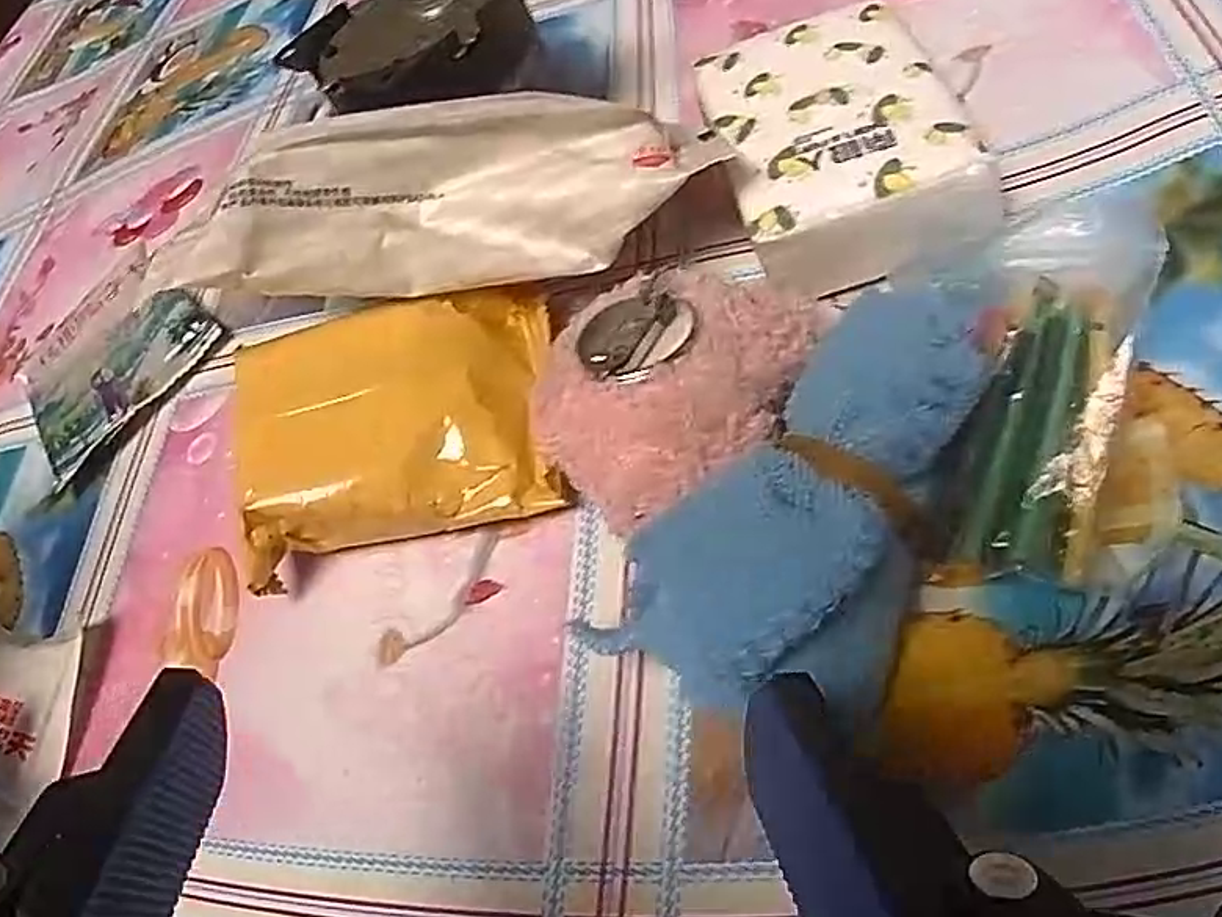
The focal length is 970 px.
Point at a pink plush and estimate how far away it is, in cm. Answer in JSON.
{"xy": [630, 445], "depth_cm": 16.7}
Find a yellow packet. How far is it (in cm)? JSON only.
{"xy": [378, 424], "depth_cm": 20.0}
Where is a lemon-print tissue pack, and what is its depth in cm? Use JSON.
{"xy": [857, 176], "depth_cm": 17.7}
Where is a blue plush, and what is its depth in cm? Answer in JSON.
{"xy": [770, 572], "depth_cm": 13.4}
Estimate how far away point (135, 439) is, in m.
0.28
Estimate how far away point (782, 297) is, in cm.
18.7
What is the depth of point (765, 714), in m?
0.11
